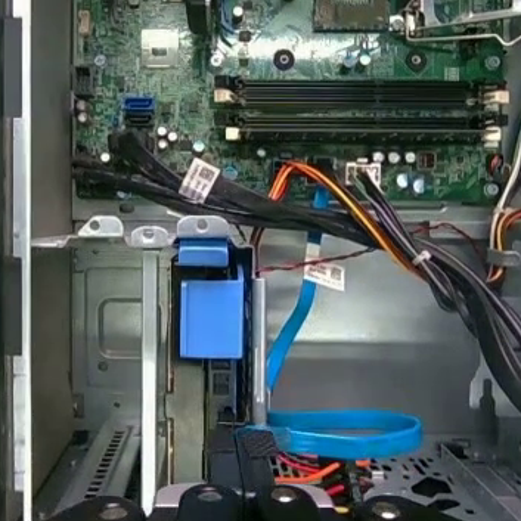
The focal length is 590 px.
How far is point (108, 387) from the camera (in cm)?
35.0
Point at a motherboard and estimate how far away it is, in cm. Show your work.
Location: (242, 36)
Endpoints: (76, 31), (480, 37)
Size in pixels = √((480 − 76)² + (37 − 31)²) = 404 px
Real size ≈ 22.5 cm
Distance = focal length × real size / size in pixels = 590 × 22.5 / 404 = 32.9 cm
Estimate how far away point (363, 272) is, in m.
0.352
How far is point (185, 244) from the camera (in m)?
0.195
